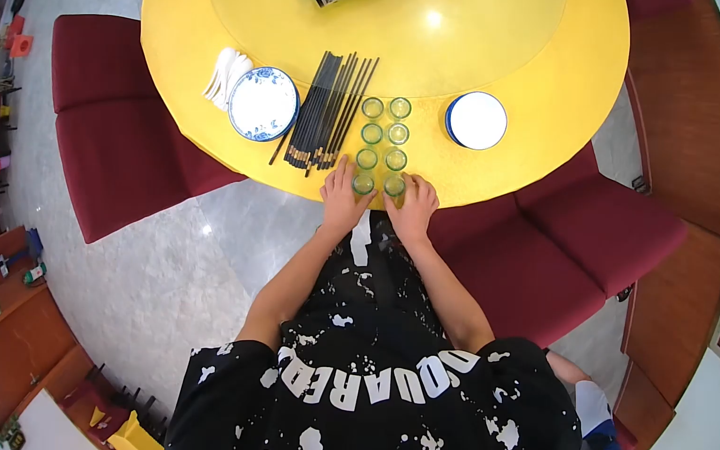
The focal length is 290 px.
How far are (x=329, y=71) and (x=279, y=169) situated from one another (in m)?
0.246

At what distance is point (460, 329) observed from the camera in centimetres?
44.7

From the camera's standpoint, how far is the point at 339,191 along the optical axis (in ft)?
1.960

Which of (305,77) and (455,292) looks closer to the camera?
(455,292)

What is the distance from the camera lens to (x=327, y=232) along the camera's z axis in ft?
1.860

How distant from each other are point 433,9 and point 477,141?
1.108 feet

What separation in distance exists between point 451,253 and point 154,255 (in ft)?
6.158

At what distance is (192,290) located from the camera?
5.565 ft

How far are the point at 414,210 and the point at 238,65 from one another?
516 mm

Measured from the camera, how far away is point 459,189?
0.633 meters

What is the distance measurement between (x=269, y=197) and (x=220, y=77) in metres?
0.950

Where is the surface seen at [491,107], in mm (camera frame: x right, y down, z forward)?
(245, -220, 473)

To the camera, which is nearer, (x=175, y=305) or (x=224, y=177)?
(x=224, y=177)

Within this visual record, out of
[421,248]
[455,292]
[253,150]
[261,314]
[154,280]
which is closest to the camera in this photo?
[261,314]

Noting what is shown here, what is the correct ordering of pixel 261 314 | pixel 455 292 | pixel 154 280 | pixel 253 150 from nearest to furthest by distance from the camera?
pixel 261 314, pixel 455 292, pixel 253 150, pixel 154 280

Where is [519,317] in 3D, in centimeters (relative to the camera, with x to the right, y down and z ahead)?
(44.1, 26.0, 69.6)

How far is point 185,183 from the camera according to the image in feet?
2.869

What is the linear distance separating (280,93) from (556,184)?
0.877 metres

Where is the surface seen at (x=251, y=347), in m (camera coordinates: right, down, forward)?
(-0.137, 0.155, 0.326)

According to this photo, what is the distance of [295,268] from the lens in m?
0.473

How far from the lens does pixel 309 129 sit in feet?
1.990

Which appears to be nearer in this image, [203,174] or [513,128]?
[513,128]

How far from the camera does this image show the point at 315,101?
590 millimetres
